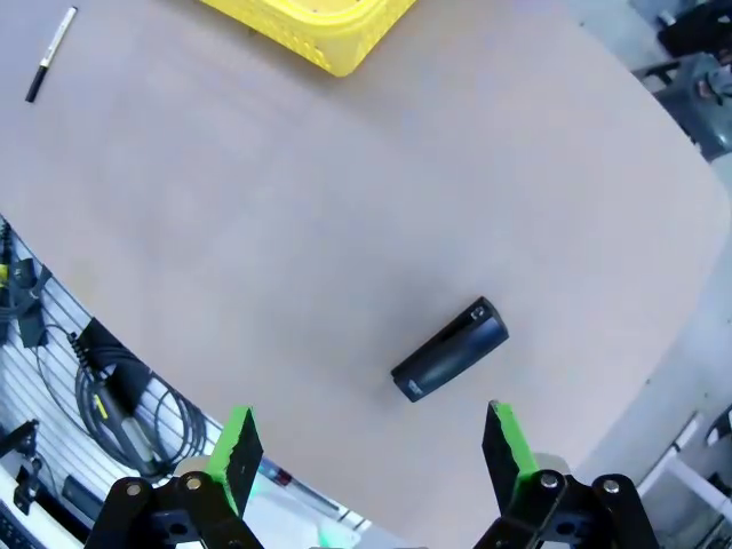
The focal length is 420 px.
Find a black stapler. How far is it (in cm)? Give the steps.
Position in the image: (448, 349)
Opposite edges: (401, 391), (497, 314)
Span in pixels = √((497 - 401)² + (391 - 314)²) = 123 px
Real span ≈ 11.3 cm
Depth = focal length × real span / span in pixels = 420 × 11.3 / 123 = 38.6 cm
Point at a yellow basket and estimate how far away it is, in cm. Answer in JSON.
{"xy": [309, 23], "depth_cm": 18.5}
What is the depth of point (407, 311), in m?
0.398
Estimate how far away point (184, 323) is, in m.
0.400
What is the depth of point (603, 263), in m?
0.392
